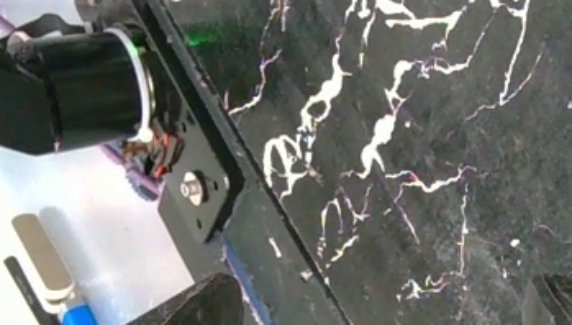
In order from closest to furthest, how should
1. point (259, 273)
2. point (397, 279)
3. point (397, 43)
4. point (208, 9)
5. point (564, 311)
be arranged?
point (564, 311), point (397, 43), point (397, 279), point (208, 9), point (259, 273)

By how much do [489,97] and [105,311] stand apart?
0.52m

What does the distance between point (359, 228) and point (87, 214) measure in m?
0.39

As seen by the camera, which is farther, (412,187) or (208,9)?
(208,9)

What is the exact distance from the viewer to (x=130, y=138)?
440 millimetres

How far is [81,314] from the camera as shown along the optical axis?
70.9 centimetres

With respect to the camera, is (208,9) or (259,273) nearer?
(208,9)

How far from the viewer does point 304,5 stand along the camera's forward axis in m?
0.30

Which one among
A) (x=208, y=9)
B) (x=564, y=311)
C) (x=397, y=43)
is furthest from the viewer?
(x=208, y=9)

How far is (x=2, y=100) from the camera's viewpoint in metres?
0.37

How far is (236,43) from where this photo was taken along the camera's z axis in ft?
1.16

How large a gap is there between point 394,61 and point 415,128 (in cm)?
2.6

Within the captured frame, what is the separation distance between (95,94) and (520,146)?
253 millimetres

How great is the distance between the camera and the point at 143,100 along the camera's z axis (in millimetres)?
414

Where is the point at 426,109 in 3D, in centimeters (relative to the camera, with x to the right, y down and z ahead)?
(5.0, -1.9, 24.9)

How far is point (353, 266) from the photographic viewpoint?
0.31 meters

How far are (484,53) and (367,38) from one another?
0.06 metres

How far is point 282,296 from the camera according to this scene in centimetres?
37.8

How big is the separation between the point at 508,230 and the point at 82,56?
0.26m

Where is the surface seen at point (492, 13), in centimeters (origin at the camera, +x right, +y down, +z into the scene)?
(6.4, -4.6, 21.5)

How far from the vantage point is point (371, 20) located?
26.5cm

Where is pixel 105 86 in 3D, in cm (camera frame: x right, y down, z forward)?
(-9.2, -4.0, 40.3)

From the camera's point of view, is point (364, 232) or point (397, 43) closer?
point (397, 43)
